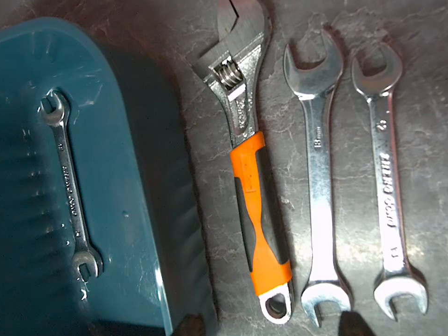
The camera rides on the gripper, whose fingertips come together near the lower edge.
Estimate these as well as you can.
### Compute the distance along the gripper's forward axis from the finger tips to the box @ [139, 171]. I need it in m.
0.077 m

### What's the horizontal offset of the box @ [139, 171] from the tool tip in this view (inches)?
left: 2.6 in

